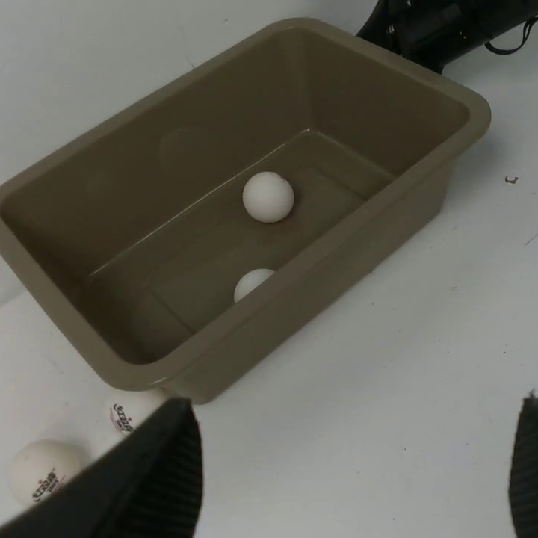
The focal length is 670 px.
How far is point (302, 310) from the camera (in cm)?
45.3
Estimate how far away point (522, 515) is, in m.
0.113
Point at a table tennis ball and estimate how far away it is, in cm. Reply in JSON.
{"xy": [267, 191], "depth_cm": 52.5}
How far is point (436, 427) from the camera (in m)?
0.418
